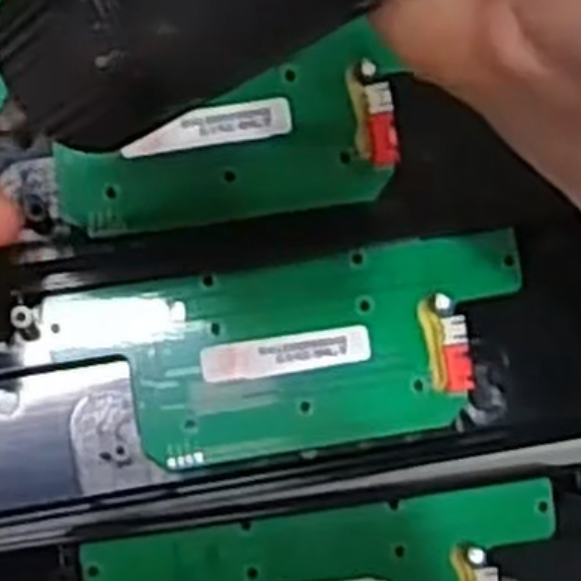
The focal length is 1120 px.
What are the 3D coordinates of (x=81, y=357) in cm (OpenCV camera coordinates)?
(-5.9, 1.9, 31.6)

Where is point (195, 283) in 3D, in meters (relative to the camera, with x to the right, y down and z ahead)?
(-0.027, -0.002, 0.325)

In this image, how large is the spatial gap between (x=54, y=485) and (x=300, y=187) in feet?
0.37

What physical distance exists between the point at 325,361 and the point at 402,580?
6.8cm

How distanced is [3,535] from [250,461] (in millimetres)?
74

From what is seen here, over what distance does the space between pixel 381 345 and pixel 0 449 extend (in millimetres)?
114

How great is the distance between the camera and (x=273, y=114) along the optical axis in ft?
1.08

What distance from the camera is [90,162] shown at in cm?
31.9

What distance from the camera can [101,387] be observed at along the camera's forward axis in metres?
0.32

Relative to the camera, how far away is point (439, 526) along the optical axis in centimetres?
32.5

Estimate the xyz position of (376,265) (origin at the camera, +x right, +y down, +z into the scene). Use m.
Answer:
(0.025, -0.007, 0.332)

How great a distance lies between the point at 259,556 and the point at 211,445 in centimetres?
3.5

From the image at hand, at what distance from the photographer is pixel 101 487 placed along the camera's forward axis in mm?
318

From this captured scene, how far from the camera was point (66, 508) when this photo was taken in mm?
316

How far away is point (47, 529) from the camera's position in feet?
1.02

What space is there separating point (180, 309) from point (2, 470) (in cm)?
6.9

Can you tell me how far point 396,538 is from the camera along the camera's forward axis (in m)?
0.32

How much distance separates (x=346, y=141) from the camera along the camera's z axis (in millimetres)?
332
